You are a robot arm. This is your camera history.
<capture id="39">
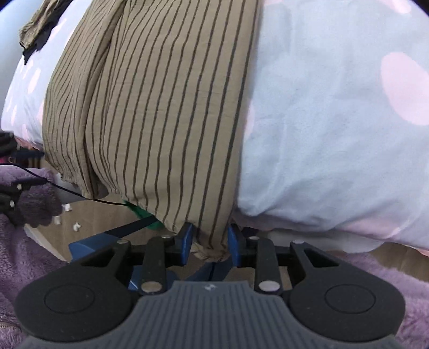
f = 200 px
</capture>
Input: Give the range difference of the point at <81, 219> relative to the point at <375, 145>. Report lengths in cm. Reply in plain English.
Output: 74.6 centimeters more distance.
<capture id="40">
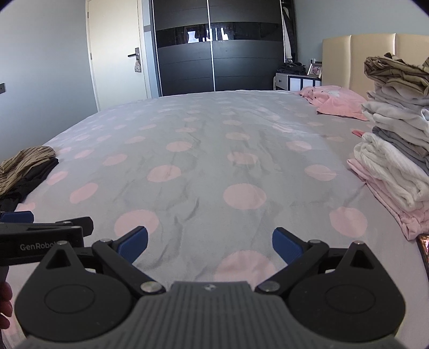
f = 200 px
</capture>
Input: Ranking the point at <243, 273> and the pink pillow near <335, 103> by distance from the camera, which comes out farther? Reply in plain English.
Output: The pink pillow near <335, 103> is more distant.
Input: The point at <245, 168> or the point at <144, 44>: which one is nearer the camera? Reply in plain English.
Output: That's the point at <245, 168>.
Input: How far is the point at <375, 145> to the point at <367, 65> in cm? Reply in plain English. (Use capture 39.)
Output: Looks like 6.1 centimeters.
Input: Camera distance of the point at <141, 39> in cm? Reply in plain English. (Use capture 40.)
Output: Approximately 187.8 centimeters.
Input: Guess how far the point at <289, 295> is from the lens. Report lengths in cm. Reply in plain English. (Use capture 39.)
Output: Somewhere near 5.2 centimeters.
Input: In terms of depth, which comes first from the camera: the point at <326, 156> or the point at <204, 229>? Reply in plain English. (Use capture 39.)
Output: Looks like the point at <326, 156>.
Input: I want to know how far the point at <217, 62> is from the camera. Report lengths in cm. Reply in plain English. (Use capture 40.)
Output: Looks like 209.1 centimeters.
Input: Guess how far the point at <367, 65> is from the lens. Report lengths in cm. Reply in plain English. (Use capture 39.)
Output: Its depth is about 9.5 centimeters.
